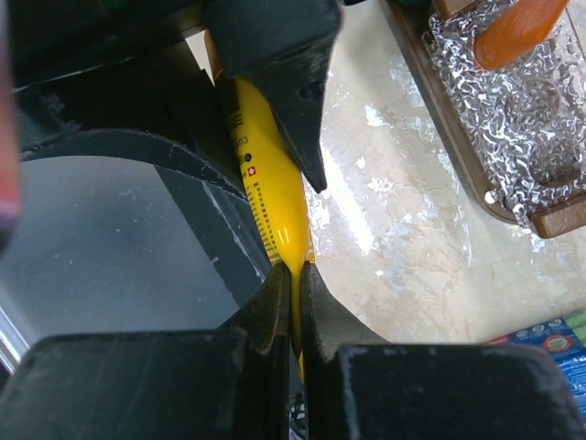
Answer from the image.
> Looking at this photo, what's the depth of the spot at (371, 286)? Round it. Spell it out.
Forty-two centimetres
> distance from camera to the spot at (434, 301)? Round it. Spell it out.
Forty-one centimetres
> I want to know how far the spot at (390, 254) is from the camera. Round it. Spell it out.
Forty centimetres
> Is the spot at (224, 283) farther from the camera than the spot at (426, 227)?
Yep
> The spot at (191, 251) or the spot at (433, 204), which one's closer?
The spot at (433, 204)
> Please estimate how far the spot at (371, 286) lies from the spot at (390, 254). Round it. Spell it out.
Five centimetres
